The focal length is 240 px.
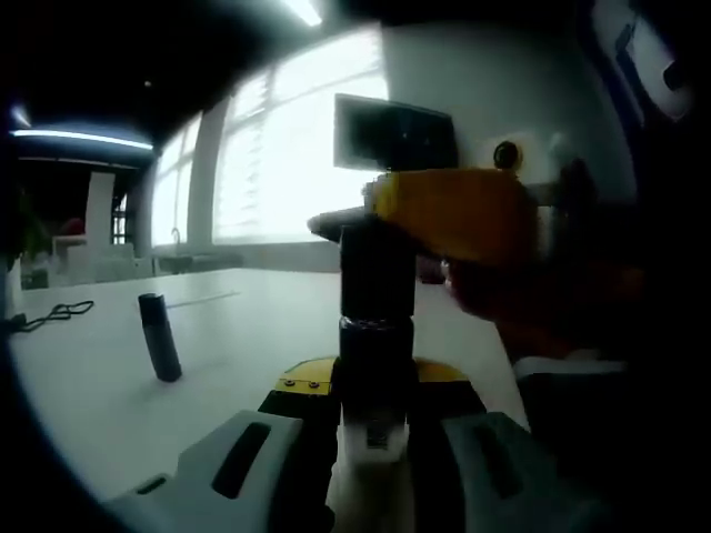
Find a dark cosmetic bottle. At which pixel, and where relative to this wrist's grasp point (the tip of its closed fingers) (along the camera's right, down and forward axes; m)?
[374,333], offset (0.007, -0.022, -0.035)

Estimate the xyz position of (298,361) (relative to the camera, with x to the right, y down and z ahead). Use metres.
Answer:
(-0.070, 0.109, 0.233)

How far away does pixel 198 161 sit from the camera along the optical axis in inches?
83.07

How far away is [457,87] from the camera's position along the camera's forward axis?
3.332ft

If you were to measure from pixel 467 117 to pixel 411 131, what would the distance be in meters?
0.390

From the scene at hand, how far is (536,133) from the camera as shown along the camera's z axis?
2.835ft

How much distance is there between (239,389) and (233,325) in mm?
183

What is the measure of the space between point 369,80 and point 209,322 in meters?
1.627

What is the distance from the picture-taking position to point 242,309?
0.417 m

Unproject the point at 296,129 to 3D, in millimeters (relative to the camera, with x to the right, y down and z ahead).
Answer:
(-496, -975, 1508)

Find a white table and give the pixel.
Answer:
[100, 390]

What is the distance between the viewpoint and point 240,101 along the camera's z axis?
1.784 metres

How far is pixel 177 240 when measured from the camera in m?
2.361

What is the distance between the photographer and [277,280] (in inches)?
28.98

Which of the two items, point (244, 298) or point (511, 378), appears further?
point (244, 298)

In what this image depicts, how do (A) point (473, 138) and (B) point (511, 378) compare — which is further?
(A) point (473, 138)

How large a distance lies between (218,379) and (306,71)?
213.3cm

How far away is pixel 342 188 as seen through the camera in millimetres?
1382

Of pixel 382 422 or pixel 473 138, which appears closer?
pixel 382 422
